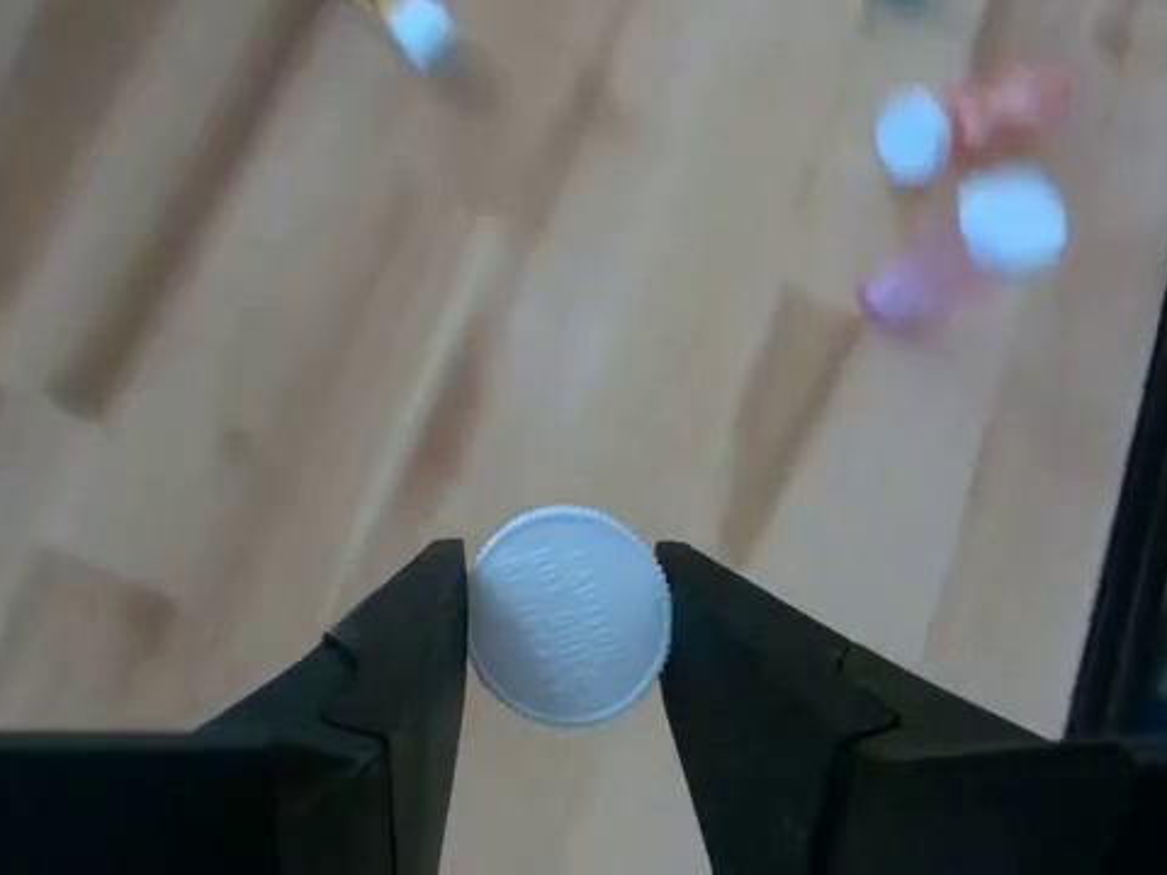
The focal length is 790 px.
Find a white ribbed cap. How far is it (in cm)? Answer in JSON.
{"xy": [567, 616], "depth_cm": 9.5}
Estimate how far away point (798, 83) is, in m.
0.28
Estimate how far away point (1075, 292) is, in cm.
28.0
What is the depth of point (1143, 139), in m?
0.29
